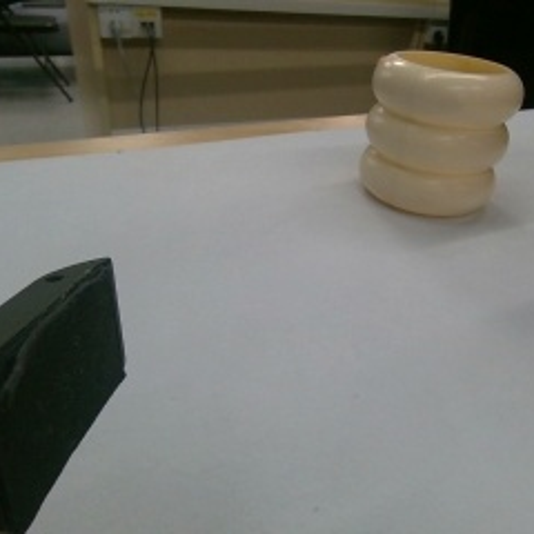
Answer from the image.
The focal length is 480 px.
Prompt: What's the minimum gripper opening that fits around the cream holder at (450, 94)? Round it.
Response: 10 cm

